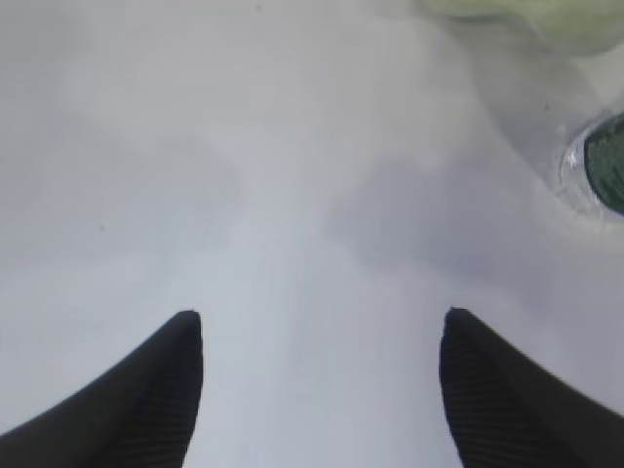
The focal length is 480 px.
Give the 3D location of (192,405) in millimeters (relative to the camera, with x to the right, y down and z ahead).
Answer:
(-28, 43, 111)

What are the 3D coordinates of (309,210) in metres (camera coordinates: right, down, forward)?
(-0.002, -0.005, 0.271)

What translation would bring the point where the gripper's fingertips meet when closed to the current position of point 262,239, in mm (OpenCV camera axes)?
(-30, -20, 148)

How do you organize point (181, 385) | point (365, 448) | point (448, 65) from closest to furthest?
1. point (181, 385)
2. point (365, 448)
3. point (448, 65)

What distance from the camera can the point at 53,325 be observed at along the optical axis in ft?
0.845

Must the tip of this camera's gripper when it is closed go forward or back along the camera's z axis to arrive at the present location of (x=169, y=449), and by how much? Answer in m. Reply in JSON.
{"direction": "back", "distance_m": 0.023}

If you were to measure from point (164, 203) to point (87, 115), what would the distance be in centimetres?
6.7

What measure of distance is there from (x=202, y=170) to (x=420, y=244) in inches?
5.14

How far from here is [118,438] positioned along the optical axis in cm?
7.3

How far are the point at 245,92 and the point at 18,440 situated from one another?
23.7 centimetres

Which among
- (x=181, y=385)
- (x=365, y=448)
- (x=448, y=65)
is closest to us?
(x=181, y=385)

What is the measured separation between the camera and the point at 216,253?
0.266 m

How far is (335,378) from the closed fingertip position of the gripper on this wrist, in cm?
15.1

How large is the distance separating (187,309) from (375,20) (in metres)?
0.201

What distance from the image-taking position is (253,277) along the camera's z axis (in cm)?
26.5

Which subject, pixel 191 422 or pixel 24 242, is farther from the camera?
pixel 24 242

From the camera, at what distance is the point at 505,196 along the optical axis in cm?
27.7

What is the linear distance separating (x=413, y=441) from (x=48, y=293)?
211 mm

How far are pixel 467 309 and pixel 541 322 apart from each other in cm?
4.1

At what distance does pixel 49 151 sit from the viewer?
269 millimetres

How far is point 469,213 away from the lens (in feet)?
0.902

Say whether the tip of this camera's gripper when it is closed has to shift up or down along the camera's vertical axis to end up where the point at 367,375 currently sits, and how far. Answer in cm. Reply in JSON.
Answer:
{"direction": "down", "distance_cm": 5.4}

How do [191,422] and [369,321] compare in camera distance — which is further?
[369,321]

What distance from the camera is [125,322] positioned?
0.259m

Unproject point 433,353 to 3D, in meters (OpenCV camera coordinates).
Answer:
(0.066, 0.074, 0.264)

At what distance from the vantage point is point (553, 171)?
0.919 ft

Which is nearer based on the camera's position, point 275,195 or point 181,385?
point 181,385
